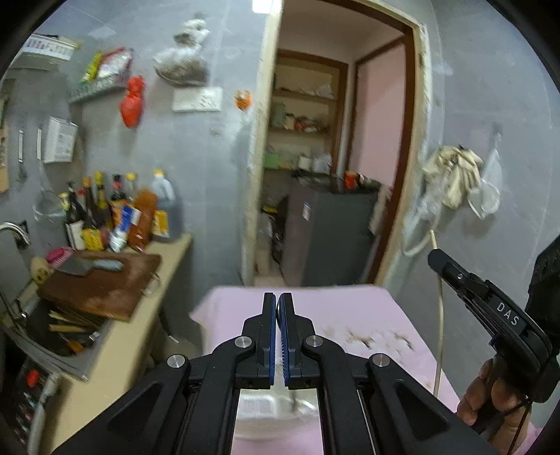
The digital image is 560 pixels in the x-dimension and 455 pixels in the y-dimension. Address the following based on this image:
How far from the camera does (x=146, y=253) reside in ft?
1.869

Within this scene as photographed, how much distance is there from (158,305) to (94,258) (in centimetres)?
31.2

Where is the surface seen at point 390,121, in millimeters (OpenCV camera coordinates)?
(763, -825, 1133)

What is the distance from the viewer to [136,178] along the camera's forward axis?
25.99 inches

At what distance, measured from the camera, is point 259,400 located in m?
0.266

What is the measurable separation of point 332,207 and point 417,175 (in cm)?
52.8

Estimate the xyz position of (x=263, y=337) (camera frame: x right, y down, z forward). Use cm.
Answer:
(-0.5, 3.8, 8.2)

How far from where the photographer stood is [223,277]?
35.66 inches

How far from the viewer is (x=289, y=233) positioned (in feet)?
5.345

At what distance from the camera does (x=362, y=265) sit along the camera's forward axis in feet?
4.766

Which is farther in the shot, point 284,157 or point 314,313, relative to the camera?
point 284,157

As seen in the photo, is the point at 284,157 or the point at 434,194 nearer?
the point at 434,194

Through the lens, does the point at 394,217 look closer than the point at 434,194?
No

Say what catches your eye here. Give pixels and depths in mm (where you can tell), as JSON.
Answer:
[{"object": "blurred white container", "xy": [259, 410]}, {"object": "counter", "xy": [147, 329], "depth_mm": 365}, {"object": "cleaver", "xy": [89, 268]}, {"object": "open doorway", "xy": [336, 147], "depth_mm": 1841}, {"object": "wooden cutting board", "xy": [102, 284], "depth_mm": 406}, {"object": "desk", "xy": [350, 315], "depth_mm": 487}]

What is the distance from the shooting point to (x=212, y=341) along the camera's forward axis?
378mm

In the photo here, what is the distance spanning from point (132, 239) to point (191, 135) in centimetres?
40.6

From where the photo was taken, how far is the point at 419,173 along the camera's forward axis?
2.593 feet

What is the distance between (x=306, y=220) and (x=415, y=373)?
42.96 inches
